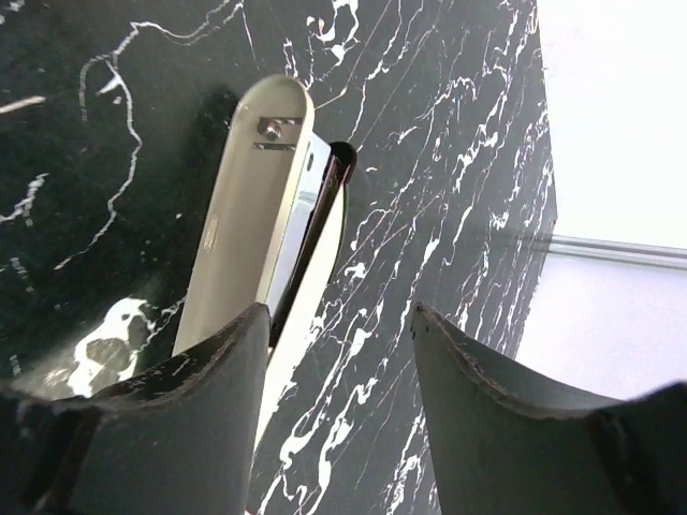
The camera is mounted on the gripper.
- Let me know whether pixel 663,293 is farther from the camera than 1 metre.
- no
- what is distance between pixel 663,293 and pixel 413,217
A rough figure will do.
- 0.58 metres
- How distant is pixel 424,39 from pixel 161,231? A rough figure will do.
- 0.23 metres
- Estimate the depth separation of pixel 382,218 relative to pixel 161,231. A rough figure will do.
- 0.12 metres
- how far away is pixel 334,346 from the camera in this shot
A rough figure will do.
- 0.26 metres
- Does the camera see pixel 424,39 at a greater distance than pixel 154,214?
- yes
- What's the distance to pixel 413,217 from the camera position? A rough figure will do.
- 0.31 metres
